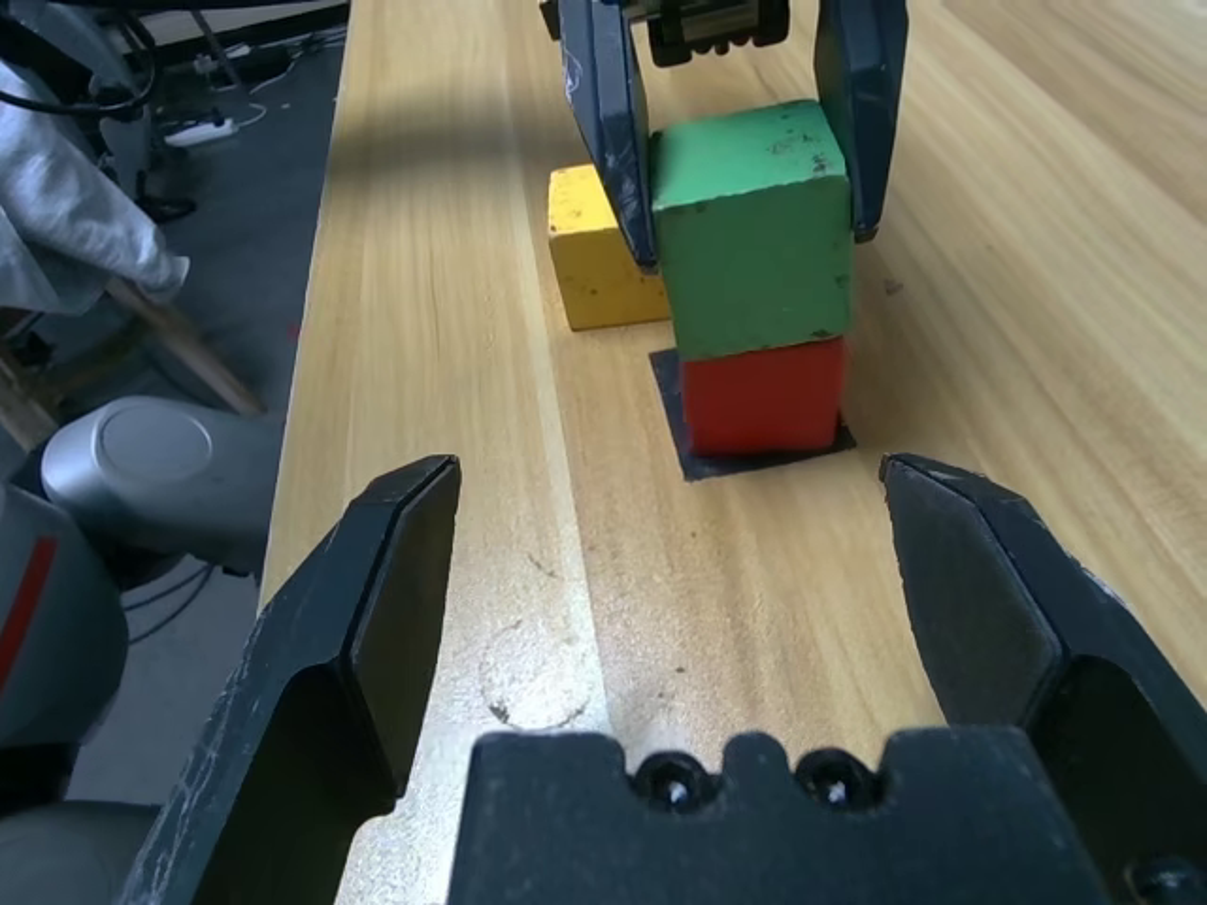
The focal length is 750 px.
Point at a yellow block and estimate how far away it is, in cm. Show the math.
Pixel: (600, 253)
Edges: (580, 165), (620, 324)
Span in the image = √((620 - 580)² + (324 - 165)²) = 164 px
True span ≈ 5.4 cm
Distance from the camera = focal length × true span / span in the image = 750 × 5.4 / 164 = 24.7 cm
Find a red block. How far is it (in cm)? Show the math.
Pixel: (766, 394)
Edges: (685, 414), (842, 390)
Span in the image = √((842 - 685)² + (414 - 390)²) = 159 px
True span ≈ 4.1 cm
Distance from the camera = focal length × true span / span in the image = 750 × 4.1 / 159 = 19.3 cm
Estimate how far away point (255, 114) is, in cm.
233.4
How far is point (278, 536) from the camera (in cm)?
22.0
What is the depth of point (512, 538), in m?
0.206
